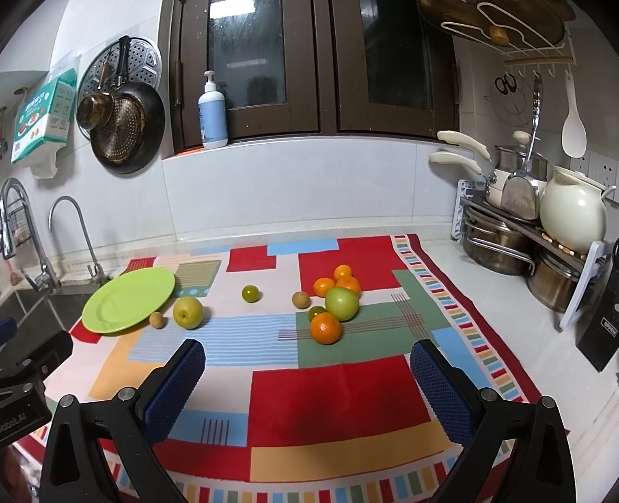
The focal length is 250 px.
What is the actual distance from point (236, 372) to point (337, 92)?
0.61 meters

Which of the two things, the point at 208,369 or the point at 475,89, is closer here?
the point at 208,369

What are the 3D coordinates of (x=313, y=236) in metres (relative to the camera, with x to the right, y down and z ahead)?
(0.008, -0.034, 0.576)

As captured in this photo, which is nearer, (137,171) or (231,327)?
(231,327)

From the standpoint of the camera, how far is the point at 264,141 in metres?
0.52

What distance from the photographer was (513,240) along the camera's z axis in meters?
0.40

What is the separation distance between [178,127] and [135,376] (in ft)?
1.83

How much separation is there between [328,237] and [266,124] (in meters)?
0.31

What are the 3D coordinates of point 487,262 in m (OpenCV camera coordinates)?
(0.400, 0.018, 0.458)

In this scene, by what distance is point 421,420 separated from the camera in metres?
0.20

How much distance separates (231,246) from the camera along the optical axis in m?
0.57

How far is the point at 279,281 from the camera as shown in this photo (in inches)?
18.11

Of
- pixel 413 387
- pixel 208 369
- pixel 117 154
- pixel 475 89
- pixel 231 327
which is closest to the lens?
pixel 413 387

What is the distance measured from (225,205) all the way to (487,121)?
0.72 metres

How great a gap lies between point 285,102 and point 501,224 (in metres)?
0.55

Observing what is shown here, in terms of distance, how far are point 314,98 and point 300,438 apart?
63.7 cm

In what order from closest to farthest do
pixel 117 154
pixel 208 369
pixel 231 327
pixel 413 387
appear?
pixel 413 387, pixel 208 369, pixel 231 327, pixel 117 154

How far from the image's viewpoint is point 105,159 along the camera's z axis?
417 millimetres

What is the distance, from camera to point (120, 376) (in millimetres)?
240

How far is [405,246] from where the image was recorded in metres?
0.55

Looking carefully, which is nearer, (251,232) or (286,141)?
(286,141)

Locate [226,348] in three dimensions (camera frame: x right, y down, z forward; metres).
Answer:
(-0.112, 0.130, 0.307)

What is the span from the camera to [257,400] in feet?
0.77
